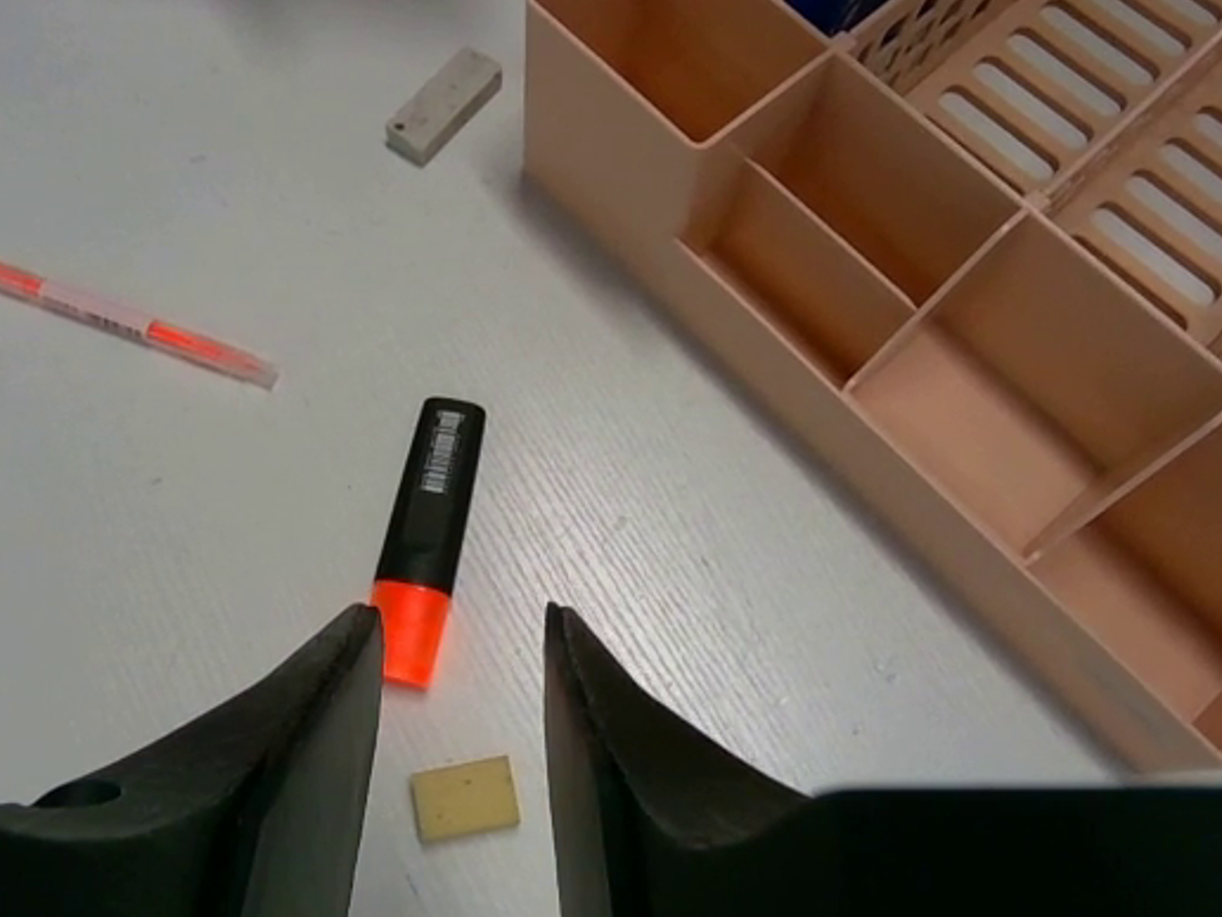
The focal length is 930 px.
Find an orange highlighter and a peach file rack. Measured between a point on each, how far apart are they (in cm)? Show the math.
Orange highlighter: at (429, 522), depth ~ 32.4 cm
Peach file rack: at (955, 228), depth ~ 30.2 cm
Difference across the image ~ 19.9 cm
Depth difference = 32.4 - 30.2 = 2.2 cm
Distance = sqrt(difference across the image**2 + depth difference**2) = sqrt(19.9**2 + 2.2**2) = 20.0 cm
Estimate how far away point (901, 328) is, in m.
0.299
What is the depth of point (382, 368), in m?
0.359
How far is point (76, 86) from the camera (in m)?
0.401
